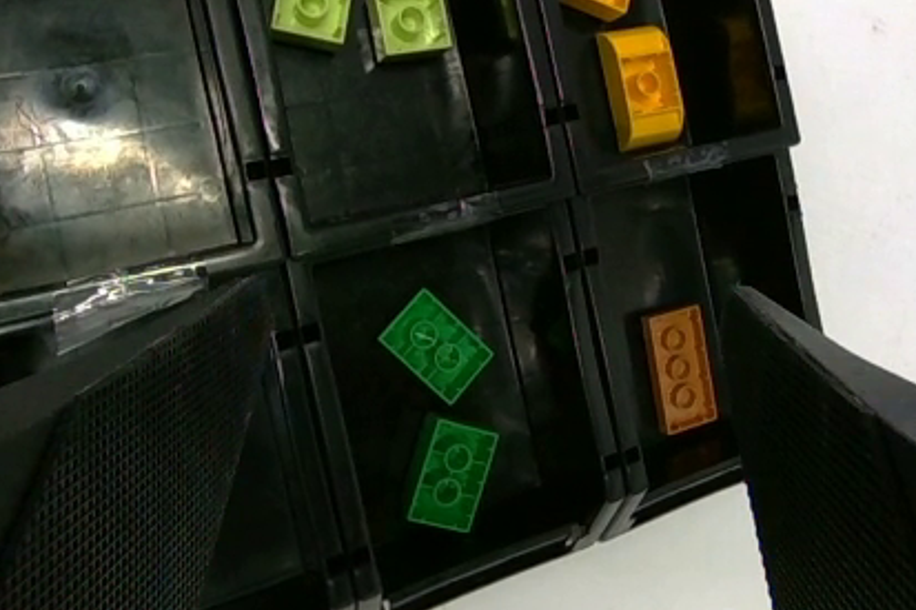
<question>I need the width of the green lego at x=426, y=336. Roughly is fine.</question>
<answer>Approximately 3 centimetres.</answer>
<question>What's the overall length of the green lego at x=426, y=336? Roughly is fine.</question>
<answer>Estimated 5 centimetres.</answer>
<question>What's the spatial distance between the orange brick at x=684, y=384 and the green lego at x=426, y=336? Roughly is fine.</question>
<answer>I get 15 centimetres.</answer>
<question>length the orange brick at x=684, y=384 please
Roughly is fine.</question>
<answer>close to 6 centimetres</answer>
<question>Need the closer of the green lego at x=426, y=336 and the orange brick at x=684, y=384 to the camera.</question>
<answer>The nearer one is the green lego.</answer>
